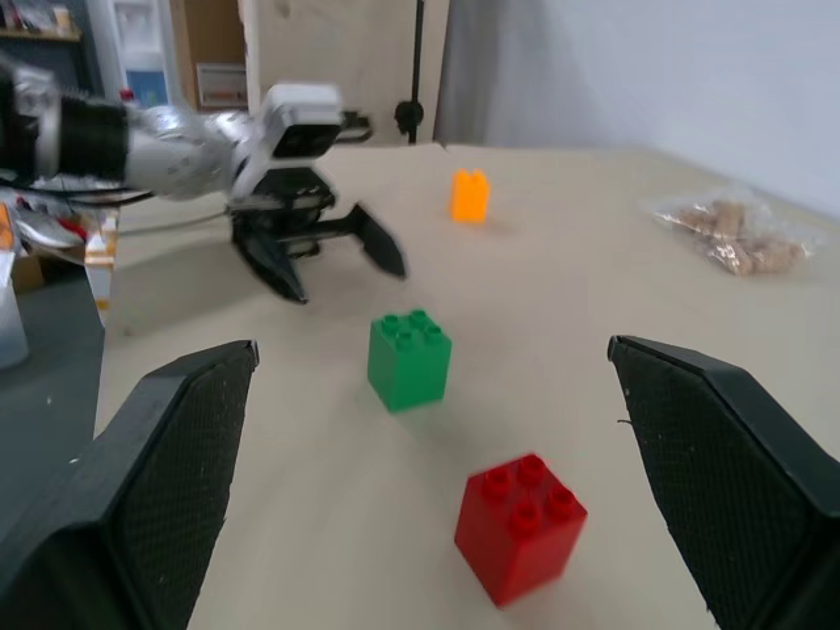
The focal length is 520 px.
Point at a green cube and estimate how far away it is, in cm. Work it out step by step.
Pixel: (410, 347)
Edge pixels: (409, 314), (409, 407)
Size in the image = 407 − 314 = 93 px
True size ≈ 4.9 cm
Distance from the camera = focal length × true size / size in the image = 520 × 4.9 / 93 = 27.4 cm
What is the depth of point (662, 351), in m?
0.089
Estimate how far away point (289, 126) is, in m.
0.296
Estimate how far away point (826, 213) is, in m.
0.664
